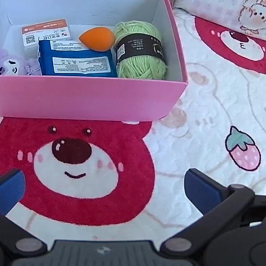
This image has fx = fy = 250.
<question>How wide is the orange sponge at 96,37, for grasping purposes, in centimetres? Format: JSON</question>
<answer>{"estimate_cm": 3.9}</answer>
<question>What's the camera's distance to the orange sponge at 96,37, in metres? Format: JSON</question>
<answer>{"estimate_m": 0.386}</answer>
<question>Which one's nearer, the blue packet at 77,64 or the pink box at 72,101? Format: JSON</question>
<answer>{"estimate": "pink box"}</answer>
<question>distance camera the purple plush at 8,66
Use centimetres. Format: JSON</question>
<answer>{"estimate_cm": 36.9}</answer>
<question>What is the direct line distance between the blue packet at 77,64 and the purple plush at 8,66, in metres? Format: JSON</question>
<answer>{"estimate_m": 0.109}</answer>
